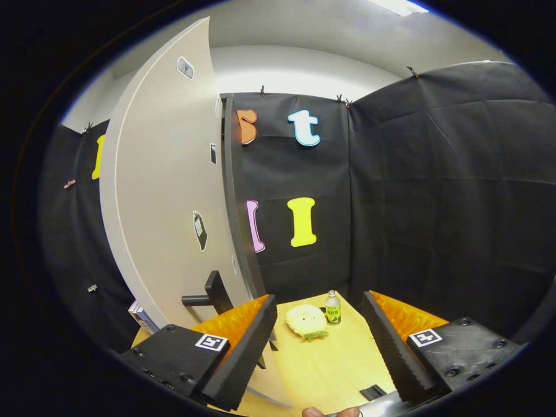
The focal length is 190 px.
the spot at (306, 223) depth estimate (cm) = 107.7
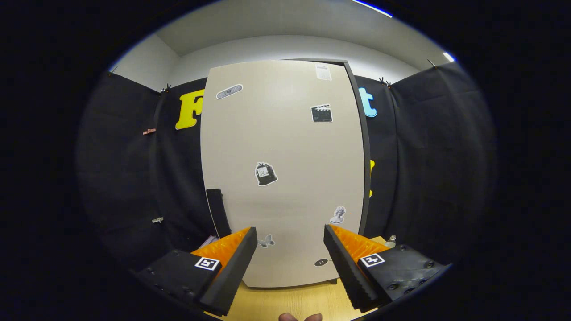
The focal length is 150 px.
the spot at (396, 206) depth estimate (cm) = 82.5
